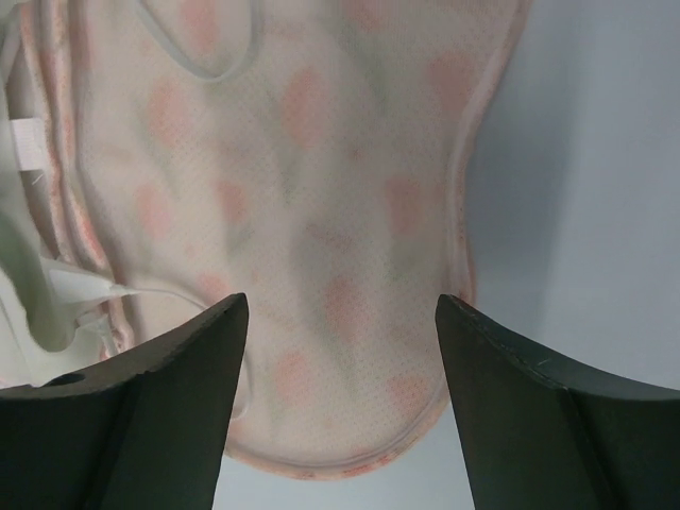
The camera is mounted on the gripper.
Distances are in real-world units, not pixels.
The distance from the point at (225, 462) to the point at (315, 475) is 66 millimetres.
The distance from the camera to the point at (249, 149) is 169 millimetres.
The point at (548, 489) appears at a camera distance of 73 millimetres.
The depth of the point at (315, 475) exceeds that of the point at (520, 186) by 64 millimetres.
